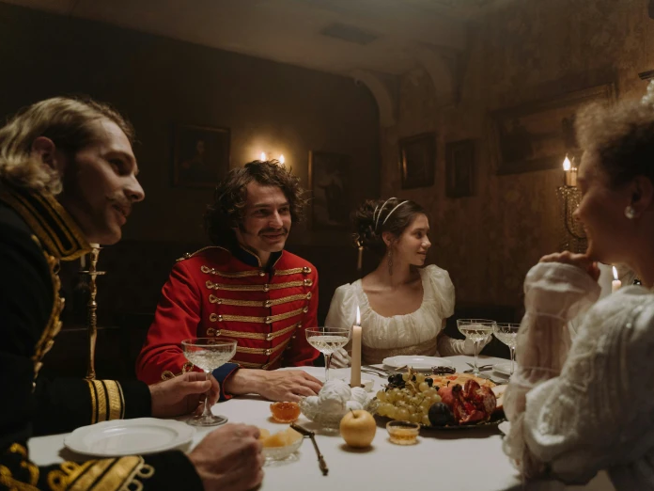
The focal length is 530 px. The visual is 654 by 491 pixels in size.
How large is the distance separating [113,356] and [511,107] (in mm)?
4352

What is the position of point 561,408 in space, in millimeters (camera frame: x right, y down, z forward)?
(420, 292, 952)

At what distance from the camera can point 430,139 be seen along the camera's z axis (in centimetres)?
614

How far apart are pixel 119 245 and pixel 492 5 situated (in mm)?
4506

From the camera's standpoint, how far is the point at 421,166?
6284 millimetres

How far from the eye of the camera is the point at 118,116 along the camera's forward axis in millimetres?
1438

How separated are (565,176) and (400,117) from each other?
9.73 feet

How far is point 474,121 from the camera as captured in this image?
5.61 metres

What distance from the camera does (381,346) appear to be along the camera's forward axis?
119 inches

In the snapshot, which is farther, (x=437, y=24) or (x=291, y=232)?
(x=291, y=232)

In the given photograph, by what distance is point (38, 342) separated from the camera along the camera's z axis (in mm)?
1042

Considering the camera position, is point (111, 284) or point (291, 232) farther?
point (291, 232)

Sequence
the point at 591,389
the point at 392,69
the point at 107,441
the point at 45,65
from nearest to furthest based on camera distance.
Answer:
1. the point at 591,389
2. the point at 107,441
3. the point at 45,65
4. the point at 392,69

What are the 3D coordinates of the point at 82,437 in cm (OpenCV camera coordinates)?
(-61, 48, 132)

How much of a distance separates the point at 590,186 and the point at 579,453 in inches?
20.5

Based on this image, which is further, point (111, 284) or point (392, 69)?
point (392, 69)

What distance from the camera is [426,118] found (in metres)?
6.26

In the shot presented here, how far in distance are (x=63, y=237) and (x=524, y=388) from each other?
104cm

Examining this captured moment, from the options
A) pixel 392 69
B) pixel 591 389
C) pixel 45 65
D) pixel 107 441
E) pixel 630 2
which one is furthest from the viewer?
pixel 392 69

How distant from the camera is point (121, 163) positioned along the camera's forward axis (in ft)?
4.45

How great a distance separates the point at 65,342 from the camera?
14.6ft

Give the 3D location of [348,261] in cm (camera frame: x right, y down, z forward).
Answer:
(27, 21, 685)

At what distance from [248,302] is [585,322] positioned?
2.01m
